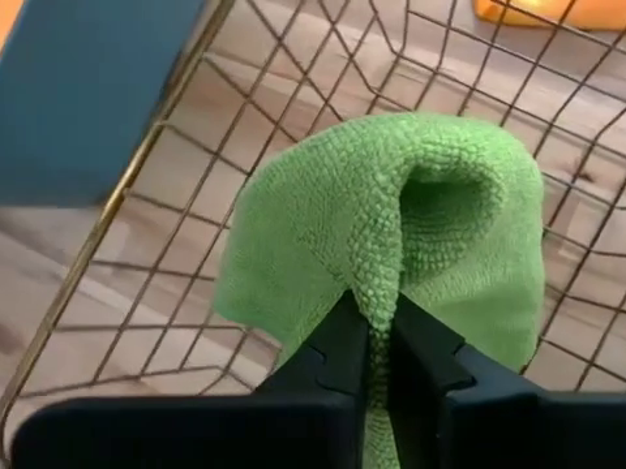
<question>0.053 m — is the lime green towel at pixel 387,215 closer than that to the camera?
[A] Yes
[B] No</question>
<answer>[B] No</answer>
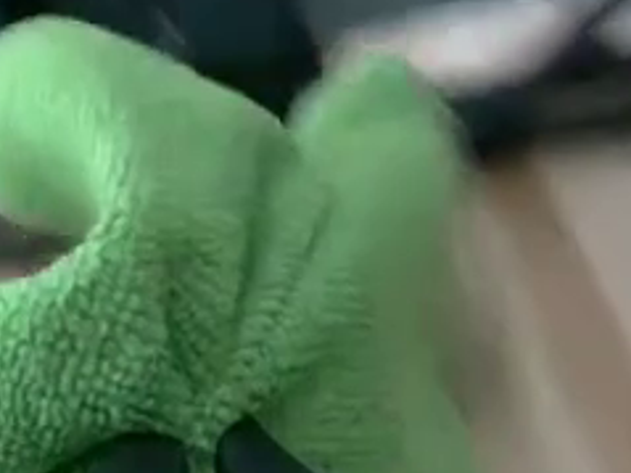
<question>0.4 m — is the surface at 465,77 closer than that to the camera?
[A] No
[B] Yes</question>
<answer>[A] No</answer>
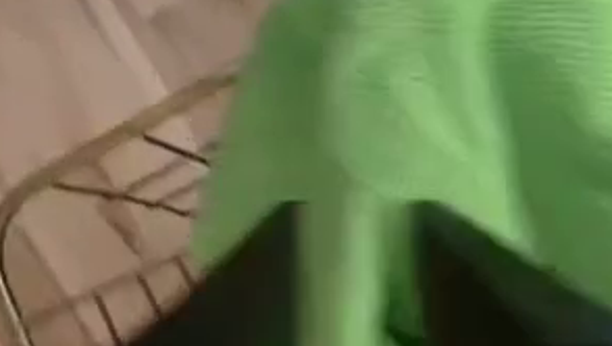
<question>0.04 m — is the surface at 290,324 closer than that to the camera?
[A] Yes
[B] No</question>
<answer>[B] No</answer>
